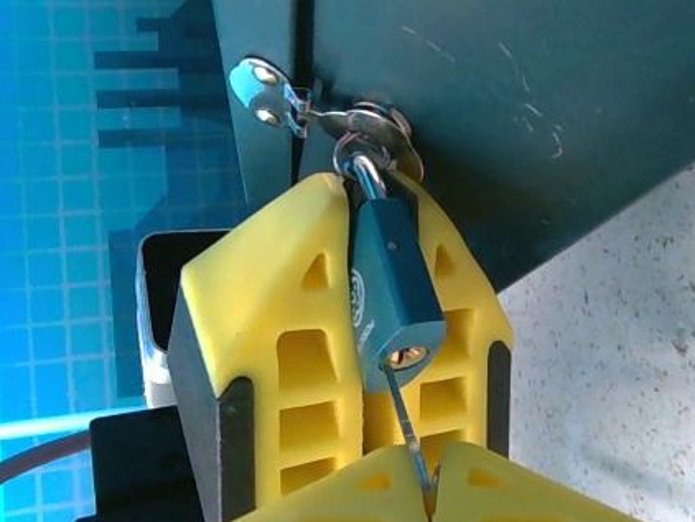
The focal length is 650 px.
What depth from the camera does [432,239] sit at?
0.370 feet

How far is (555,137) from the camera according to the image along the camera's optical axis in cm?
9.1

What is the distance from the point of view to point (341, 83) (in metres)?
0.116

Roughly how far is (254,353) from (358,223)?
0.027 metres

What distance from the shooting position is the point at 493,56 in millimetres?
85

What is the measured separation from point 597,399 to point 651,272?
71 millimetres

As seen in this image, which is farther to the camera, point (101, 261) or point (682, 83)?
point (101, 261)

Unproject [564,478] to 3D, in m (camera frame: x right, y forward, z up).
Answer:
(0.102, 0.296, -0.102)

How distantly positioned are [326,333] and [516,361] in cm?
26.0

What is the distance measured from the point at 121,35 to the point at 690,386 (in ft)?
2.276

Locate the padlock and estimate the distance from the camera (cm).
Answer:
[392, 288], 9.8 cm

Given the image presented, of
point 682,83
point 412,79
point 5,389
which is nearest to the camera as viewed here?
point 682,83

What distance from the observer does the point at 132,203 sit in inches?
27.99

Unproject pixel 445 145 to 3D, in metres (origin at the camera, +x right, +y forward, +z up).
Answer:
(0.017, 0.110, 0.020)

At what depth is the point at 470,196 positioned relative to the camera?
0.120 meters

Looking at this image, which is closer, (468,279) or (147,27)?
(468,279)

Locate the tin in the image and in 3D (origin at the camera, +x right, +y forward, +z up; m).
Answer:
(585, 22), at (0.027, 0.070, 0.027)

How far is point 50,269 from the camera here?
698mm

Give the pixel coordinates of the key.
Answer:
[405, 430]

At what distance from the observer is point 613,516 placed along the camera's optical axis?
68mm
